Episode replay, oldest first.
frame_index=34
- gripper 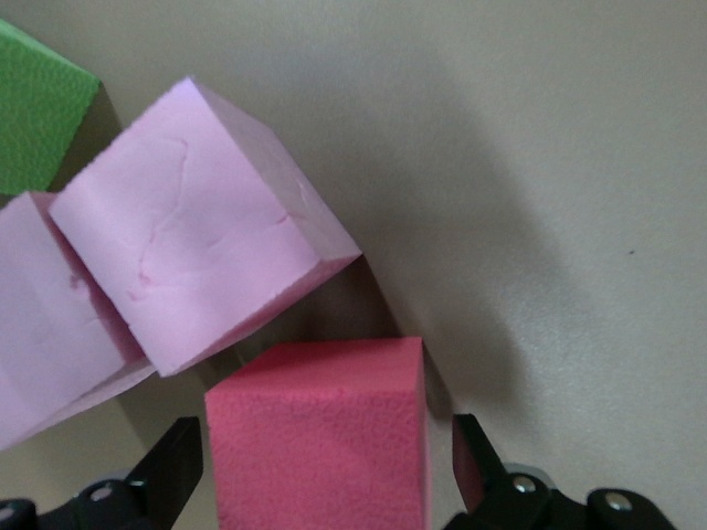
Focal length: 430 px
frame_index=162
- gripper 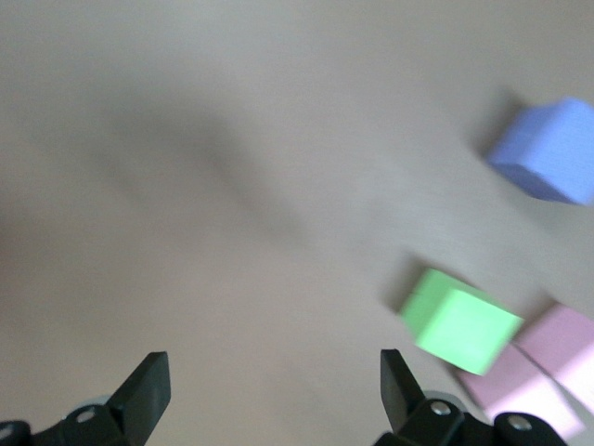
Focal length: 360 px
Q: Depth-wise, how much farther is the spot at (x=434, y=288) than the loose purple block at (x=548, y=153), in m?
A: 0.049 meters
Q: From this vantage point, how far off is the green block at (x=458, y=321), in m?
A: 0.298 meters
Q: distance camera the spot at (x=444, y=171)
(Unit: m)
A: 0.333 meters
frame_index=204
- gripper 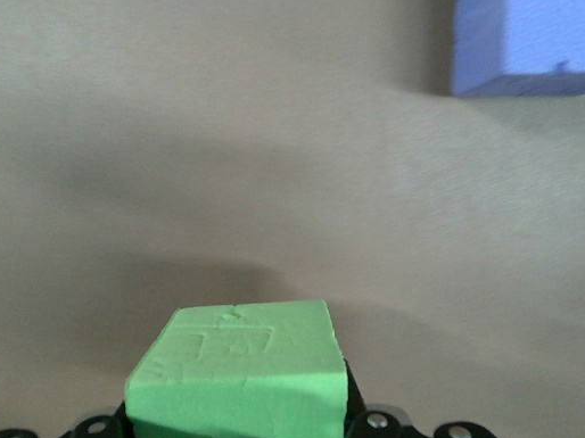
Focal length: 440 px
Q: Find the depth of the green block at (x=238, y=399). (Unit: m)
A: 0.113 meters
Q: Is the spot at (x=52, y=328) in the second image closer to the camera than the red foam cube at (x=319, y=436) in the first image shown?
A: nope
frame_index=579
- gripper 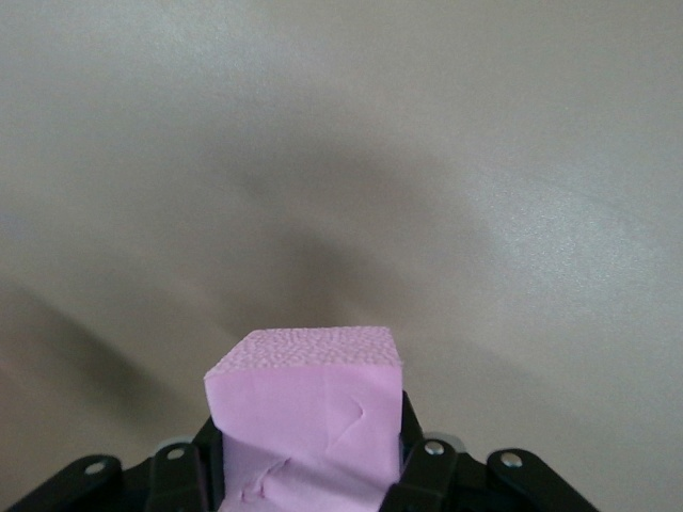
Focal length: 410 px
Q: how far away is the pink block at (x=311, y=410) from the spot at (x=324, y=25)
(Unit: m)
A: 0.217 meters
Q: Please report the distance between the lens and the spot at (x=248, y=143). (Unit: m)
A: 0.261 meters
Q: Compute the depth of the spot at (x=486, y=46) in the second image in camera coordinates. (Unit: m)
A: 0.314 meters
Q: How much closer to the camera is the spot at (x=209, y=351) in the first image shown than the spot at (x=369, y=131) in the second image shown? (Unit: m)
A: 0.197 meters
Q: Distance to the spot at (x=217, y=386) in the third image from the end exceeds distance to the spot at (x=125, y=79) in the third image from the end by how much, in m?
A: 0.052 meters
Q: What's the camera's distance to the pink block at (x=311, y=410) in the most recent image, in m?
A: 0.122 meters
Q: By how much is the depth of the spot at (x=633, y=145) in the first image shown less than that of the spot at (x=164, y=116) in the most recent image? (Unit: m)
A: 0.122 meters
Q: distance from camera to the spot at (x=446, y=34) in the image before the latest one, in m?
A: 0.207 meters
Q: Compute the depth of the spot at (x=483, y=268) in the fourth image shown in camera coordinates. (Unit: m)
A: 0.244 meters
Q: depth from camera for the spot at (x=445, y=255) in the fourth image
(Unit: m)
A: 0.248 meters
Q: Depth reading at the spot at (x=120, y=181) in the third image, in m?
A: 0.221 meters
